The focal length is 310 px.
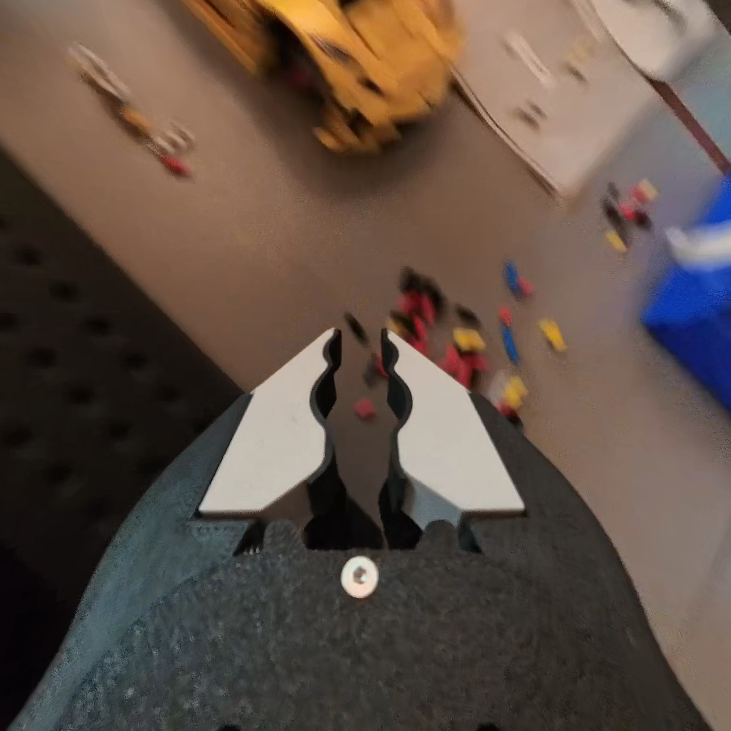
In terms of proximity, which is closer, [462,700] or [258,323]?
[462,700]

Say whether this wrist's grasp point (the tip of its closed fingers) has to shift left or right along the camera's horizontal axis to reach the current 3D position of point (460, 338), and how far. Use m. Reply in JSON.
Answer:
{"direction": "right", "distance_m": 0.063}

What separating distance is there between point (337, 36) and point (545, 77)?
0.688 ft

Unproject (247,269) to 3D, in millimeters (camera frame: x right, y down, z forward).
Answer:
(-69, -56, 180)

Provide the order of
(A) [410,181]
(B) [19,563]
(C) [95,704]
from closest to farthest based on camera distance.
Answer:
(C) [95,704], (B) [19,563], (A) [410,181]

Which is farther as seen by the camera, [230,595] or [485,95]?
[485,95]

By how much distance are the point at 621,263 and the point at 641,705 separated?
30.7 cm

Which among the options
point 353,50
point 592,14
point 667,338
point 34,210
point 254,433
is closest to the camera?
point 254,433

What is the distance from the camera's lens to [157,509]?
0.06 metres

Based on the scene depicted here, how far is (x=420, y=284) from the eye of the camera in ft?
0.66

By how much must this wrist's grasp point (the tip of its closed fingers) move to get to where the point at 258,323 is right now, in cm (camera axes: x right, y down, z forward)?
(-6.1, -0.9, 2.4)

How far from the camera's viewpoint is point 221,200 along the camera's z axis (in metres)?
0.18

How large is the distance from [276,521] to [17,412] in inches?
5.34

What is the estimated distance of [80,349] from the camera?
0.442 ft

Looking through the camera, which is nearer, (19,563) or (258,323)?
(19,563)

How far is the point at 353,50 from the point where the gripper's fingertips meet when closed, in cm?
15.7

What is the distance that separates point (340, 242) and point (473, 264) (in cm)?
9.6

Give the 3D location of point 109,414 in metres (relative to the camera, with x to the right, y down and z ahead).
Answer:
(-0.111, 0.021, 0.133)

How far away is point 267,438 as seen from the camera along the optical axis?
0.261 feet

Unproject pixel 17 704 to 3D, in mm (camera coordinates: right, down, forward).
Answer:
(-128, 125, 113)

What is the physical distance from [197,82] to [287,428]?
9.27 inches

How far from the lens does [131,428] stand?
0.13m

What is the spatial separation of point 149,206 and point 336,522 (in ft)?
0.66

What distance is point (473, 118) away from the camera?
0.24 meters

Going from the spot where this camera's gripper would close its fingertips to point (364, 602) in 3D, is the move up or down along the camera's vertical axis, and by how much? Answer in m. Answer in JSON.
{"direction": "down", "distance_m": 0.051}

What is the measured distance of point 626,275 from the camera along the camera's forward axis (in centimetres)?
25.3

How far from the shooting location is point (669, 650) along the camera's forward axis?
8.18 inches
